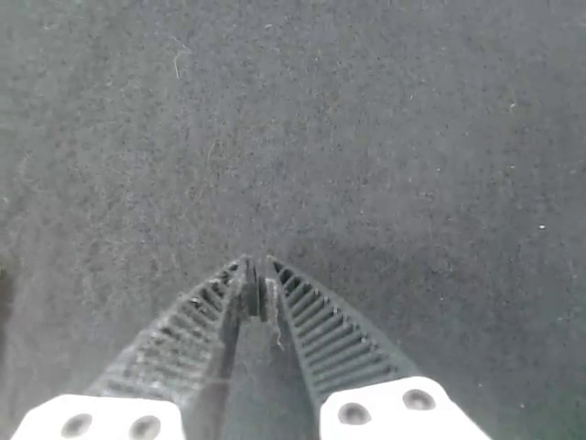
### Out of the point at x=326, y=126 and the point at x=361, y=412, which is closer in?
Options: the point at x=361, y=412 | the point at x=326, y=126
the point at x=361, y=412

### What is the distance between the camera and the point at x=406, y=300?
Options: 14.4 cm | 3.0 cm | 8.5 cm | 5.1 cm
14.4 cm

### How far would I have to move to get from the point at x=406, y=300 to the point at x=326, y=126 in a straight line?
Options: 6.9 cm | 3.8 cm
6.9 cm

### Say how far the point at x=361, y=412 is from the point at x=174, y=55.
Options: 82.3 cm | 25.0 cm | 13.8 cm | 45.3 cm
13.8 cm

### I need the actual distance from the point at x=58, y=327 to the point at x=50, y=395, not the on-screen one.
2.1 cm

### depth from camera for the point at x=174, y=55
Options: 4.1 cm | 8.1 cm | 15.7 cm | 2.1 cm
15.7 cm

